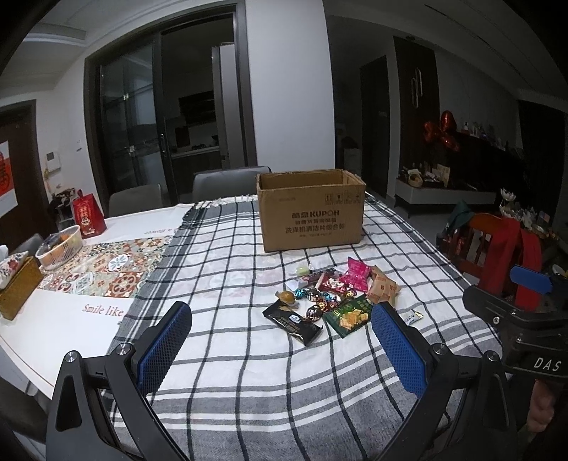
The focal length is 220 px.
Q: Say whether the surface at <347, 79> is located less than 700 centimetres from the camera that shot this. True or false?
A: True
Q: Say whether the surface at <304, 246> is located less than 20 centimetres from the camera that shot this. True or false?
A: False
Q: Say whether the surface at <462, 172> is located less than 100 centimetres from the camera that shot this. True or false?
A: False
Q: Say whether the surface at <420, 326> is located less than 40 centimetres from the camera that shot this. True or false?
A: True
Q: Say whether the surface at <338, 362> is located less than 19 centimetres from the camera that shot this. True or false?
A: False
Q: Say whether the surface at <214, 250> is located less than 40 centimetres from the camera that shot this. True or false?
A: False
